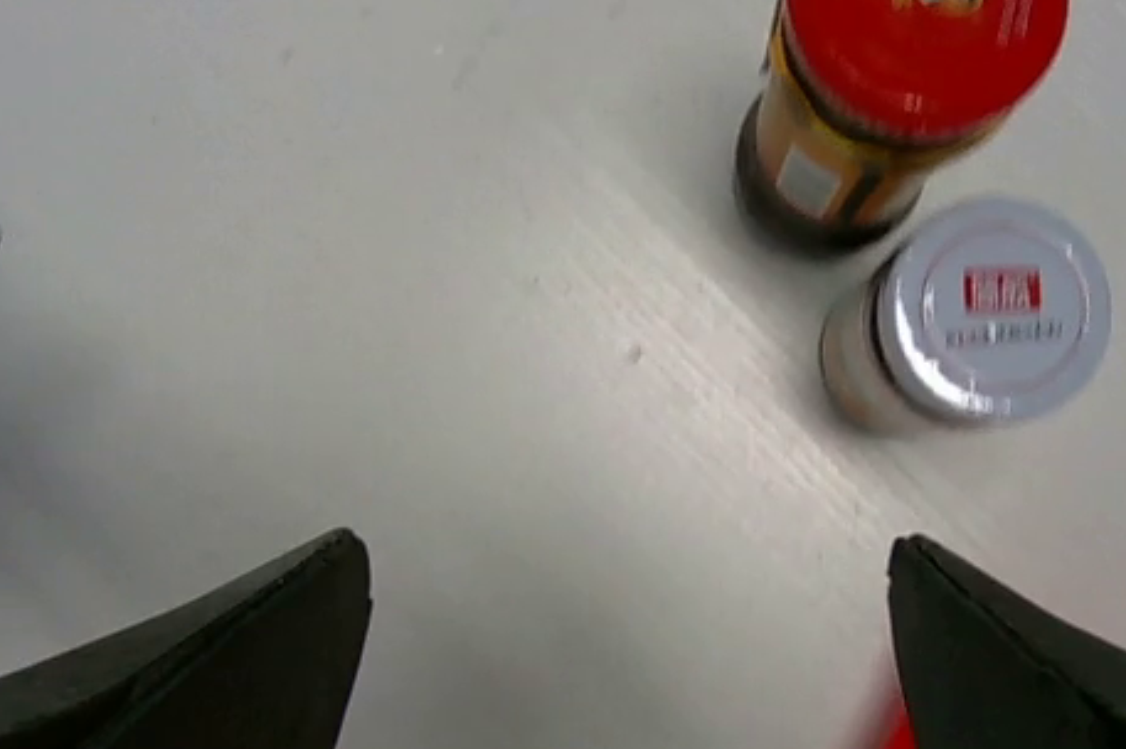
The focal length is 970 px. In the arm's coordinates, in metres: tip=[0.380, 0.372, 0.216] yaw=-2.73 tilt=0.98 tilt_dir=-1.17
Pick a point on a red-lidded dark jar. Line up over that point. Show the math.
Red-lidded dark jar: at (922, 6)
Going straight down, the gripper lands at: (635, 545)
Offset right in the picture ~ 0.063 m
Offset up in the picture ~ 0.123 m
Picture right, in the arm's axes = (cos(yaw), sin(yaw)) = (cos(-2.73), sin(-2.73)) = (-0.916, -0.400)
Picture up, in the arm's axes = (-sin(yaw), cos(yaw)) = (0.400, -0.916)
Move = offset right * picture right + offset up * picture up = 0.063 * (-0.916, -0.400) + 0.123 * (0.400, -0.916) = (-0.009, -0.138) m
Goal = tip + move = (0.380, 0.372) + (-0.009, -0.138) = (0.371, 0.234) m
Length of the move = sqrt((-0.009)**2 + (-0.138)**2) = 0.138 m
Already lined up (within 0.02 m)? 0.138 >= 0.02, so no
